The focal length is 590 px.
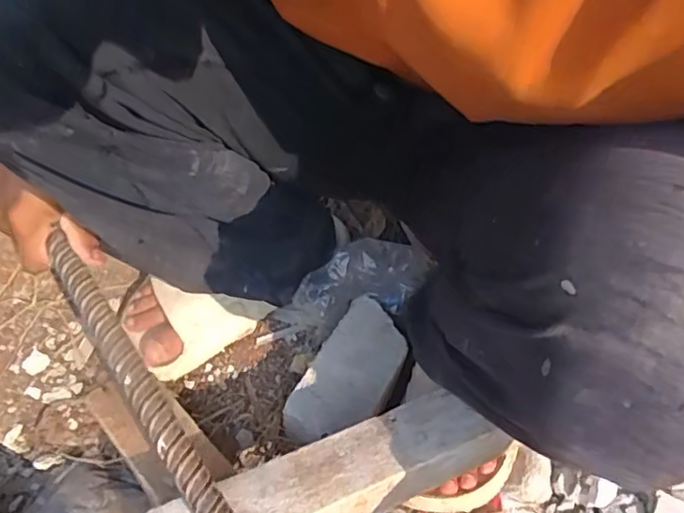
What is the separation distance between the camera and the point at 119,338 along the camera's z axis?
0.46 m

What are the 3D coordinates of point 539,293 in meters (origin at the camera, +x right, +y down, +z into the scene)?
(0.069, 0.013, 0.205)

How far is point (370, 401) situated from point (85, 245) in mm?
294

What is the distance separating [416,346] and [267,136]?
24.7 centimetres

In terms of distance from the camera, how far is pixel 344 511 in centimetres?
41.9

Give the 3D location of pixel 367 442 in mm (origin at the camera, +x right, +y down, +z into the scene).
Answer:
(20, 142, 448)

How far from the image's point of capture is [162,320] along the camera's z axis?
0.62m

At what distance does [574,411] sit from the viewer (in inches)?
8.38

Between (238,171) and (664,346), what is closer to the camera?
(664,346)

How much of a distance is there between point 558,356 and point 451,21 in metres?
0.13

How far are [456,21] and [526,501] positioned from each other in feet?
1.54

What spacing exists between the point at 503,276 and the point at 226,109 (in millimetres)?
212

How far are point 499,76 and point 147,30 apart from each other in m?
0.18

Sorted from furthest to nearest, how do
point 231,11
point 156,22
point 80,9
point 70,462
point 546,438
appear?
point 70,462 → point 231,11 → point 156,22 → point 80,9 → point 546,438

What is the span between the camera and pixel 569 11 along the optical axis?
19.4cm

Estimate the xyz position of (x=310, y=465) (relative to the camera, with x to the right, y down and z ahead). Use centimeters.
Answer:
(-2.4, 15.6, 43.7)

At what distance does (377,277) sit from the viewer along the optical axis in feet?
2.00

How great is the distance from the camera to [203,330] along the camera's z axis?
0.62 metres

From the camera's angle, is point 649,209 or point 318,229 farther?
point 318,229

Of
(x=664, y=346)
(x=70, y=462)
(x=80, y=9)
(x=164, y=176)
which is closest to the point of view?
(x=664, y=346)

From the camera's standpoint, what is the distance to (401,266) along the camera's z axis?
614 mm

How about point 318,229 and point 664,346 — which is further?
point 318,229

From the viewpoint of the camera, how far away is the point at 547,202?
8.86 inches
